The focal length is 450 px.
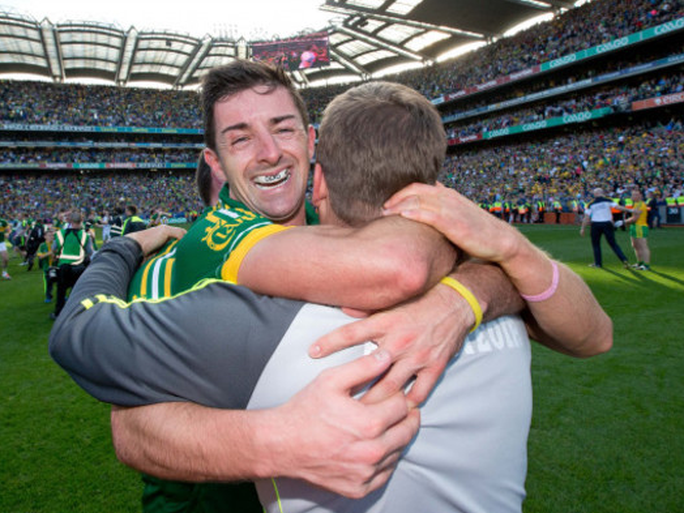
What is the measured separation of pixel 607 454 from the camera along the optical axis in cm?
378

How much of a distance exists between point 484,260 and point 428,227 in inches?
12.0

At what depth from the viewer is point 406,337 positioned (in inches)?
44.2

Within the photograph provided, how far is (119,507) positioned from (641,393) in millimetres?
5003

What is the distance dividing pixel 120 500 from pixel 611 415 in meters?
4.37

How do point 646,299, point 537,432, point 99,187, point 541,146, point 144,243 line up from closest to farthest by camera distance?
point 144,243
point 537,432
point 646,299
point 541,146
point 99,187

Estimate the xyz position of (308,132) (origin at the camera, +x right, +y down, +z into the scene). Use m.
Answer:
(-0.19, -0.71, 2.56)

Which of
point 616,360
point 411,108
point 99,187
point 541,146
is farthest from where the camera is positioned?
point 99,187

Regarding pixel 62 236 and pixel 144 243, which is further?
pixel 62 236

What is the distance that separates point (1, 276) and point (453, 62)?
44500mm

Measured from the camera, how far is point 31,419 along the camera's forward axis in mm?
4718

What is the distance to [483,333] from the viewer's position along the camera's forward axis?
135 centimetres

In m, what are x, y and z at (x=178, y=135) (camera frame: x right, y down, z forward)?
(-20.01, -14.82, 54.28)

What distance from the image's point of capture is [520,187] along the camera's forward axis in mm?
35331

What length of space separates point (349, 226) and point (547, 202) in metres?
33.0

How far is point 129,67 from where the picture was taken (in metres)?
46.4

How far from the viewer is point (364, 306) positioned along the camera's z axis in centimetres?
112

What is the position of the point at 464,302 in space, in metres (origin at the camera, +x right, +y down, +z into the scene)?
(0.34, 0.13, 1.25)

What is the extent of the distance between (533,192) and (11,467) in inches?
1370

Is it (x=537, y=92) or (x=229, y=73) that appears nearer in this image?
(x=229, y=73)

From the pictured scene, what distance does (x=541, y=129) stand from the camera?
38294 millimetres

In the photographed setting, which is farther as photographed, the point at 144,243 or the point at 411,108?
the point at 144,243

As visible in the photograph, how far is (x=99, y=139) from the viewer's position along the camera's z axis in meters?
50.4
